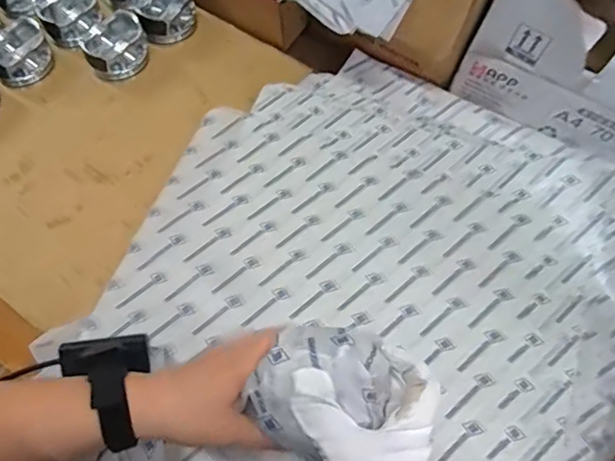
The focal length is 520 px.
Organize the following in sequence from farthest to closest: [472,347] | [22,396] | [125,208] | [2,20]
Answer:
[2,20] > [125,208] > [472,347] > [22,396]

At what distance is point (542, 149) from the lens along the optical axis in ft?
2.047

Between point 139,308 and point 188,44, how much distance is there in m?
0.379

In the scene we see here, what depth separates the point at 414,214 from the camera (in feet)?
1.961

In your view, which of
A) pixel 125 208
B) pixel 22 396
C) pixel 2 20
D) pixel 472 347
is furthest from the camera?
pixel 2 20

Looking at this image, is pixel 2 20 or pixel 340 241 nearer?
pixel 340 241

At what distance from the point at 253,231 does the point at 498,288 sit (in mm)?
261

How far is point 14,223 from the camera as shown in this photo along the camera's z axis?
56.6 cm

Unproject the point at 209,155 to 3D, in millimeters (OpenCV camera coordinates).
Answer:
(-118, -89, 611)

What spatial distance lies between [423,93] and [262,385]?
0.458 m

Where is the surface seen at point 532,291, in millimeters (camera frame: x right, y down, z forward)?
(228, 62, 569)

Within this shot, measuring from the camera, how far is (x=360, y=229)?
585 millimetres

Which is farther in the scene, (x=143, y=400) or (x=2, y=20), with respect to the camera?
(x=2, y=20)

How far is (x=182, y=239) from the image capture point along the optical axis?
555 mm

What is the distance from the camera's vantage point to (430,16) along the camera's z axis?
58.1cm

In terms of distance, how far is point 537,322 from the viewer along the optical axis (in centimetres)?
55.2

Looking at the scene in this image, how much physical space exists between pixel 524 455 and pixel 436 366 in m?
0.101

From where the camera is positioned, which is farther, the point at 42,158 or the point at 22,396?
the point at 42,158

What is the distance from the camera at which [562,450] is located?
500 millimetres

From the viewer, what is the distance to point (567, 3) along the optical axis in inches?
19.52

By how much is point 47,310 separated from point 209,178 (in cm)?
22.9

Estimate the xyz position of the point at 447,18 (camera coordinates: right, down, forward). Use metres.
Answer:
(0.146, -0.226, 0.579)

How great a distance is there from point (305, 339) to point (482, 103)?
419 millimetres
